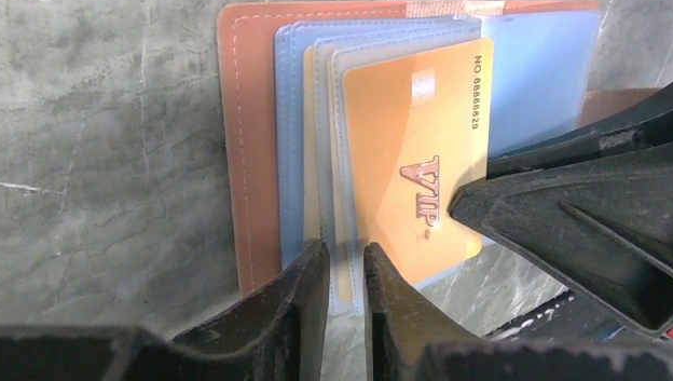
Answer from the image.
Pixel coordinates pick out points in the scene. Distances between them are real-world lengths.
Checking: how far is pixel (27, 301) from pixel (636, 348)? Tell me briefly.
Just about 13.2 centimetres.
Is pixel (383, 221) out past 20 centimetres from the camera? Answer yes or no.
no
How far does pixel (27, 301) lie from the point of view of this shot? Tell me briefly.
Depth: 11.9 centimetres.
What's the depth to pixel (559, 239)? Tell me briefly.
It's about 15.8 centimetres away.
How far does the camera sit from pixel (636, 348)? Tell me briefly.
Looks like 3.3 centimetres.
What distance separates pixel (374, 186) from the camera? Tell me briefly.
Roughly 14.8 centimetres.
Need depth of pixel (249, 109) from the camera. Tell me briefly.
I'd say 12.8 centimetres.
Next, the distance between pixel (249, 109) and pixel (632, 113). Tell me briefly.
It comes to 13.3 centimetres.
